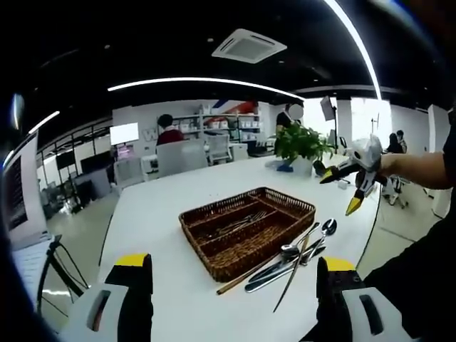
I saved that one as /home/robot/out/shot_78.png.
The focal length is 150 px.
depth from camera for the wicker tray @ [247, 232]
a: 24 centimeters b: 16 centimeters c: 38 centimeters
c: 38 centimeters
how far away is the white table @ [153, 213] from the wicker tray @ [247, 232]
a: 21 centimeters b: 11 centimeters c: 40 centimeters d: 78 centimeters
c: 40 centimeters
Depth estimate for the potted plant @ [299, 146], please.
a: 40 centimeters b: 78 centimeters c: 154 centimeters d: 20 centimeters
b: 78 centimeters
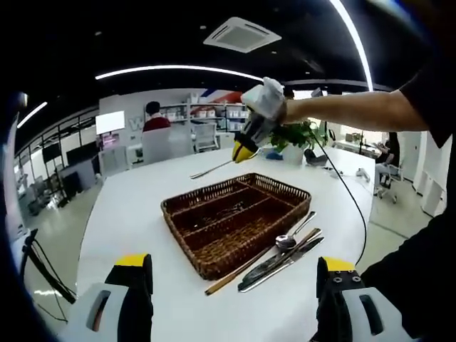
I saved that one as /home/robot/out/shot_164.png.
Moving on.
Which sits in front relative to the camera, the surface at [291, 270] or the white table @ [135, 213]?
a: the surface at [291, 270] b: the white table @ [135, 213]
a: the surface at [291, 270]
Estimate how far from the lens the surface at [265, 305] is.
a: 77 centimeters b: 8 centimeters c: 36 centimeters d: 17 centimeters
d: 17 centimeters
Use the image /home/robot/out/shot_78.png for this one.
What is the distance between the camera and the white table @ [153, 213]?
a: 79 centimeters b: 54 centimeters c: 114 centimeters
b: 54 centimeters
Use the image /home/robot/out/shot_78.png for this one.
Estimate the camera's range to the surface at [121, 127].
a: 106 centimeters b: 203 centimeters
b: 203 centimeters
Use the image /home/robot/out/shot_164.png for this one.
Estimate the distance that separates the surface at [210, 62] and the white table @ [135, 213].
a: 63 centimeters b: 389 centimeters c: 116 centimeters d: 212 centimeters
b: 389 centimeters
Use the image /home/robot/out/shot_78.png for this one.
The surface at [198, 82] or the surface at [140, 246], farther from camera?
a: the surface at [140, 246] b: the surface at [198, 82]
b: the surface at [198, 82]
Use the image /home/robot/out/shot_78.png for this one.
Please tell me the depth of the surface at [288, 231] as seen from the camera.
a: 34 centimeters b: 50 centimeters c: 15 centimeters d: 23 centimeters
a: 34 centimeters
